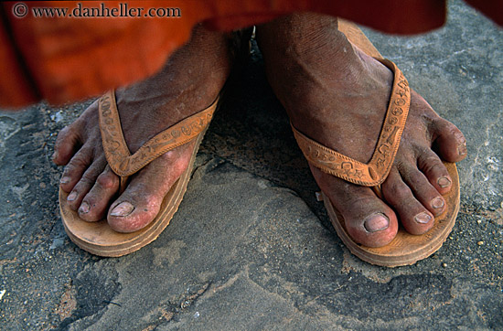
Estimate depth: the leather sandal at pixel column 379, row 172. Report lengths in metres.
0.496 metres.
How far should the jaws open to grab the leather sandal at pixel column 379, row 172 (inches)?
4.1 inches.
